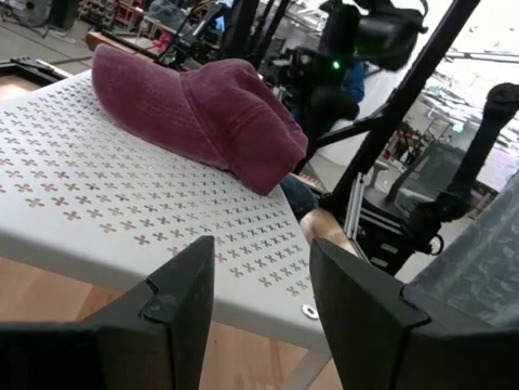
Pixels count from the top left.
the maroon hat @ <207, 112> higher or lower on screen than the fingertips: higher
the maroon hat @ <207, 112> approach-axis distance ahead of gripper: 20 cm
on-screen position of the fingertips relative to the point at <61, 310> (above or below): above
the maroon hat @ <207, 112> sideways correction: 3 cm left
